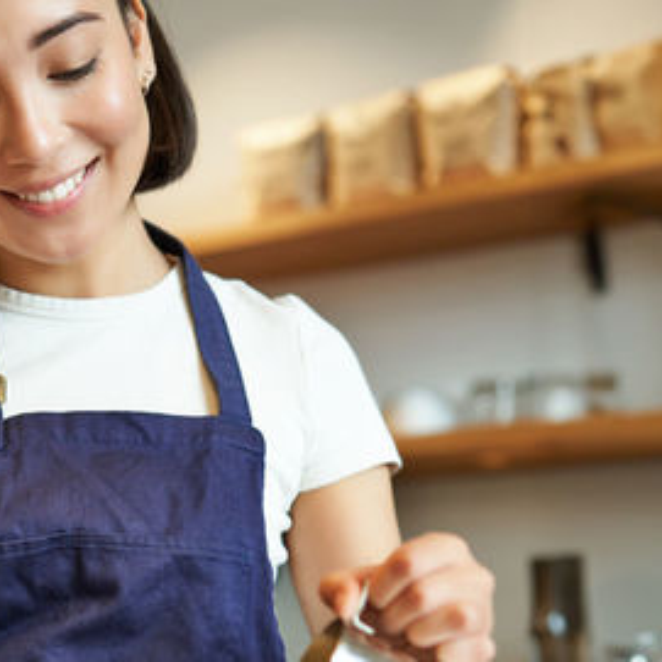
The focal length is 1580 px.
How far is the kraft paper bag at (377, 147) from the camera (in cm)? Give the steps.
Endpoints: (370, 98), (370, 201)
True span ≈ 19.7 cm
Apparent span = 201 − 98 = 103 px
Depth = focal length × true span ÷ apparent span = 1580 × 19.7 ÷ 103 = 302.2 cm
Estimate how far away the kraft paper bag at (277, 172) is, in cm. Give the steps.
Endpoints: (282, 119), (282, 215)
True span ≈ 19.2 cm
Apparent span = 215 − 119 = 96 px
Depth = focal length × true span ÷ apparent span = 1580 × 19.2 ÷ 96 = 316.0 cm
